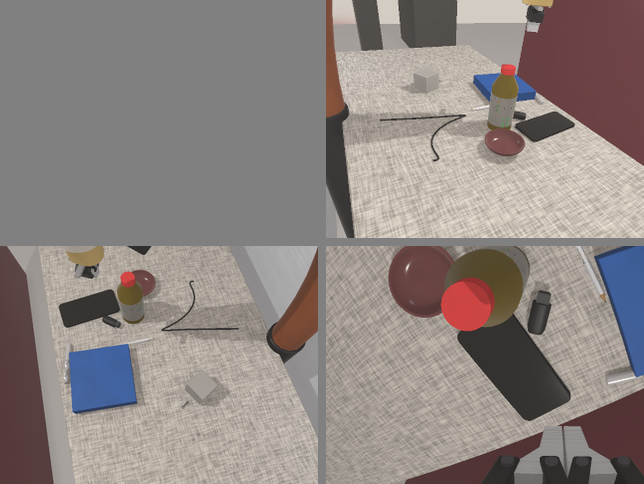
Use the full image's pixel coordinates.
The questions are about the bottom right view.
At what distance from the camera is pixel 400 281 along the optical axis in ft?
1.015

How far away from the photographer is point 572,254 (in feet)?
0.880

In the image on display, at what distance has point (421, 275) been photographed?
1.006ft

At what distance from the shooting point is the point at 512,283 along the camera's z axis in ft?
0.615

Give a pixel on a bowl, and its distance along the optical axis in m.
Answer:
(419, 277), 0.309 m

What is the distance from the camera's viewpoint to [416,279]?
310mm

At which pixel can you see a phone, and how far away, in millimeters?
[515, 367], 332 millimeters

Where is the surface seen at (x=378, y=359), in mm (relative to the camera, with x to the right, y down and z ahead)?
(-147, -7, 377)

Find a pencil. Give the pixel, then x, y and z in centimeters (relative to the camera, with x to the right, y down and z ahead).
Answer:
(580, 251), at (9.2, -11.4, 25.9)

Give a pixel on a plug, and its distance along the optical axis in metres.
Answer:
(539, 313), 0.287 metres

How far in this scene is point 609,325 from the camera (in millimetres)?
294

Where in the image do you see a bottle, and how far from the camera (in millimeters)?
[474,293], 159 millimeters

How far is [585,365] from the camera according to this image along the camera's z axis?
322 millimetres

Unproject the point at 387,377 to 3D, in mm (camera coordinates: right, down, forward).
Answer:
(-138, 18, 388)

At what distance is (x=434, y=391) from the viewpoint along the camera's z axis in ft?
1.252
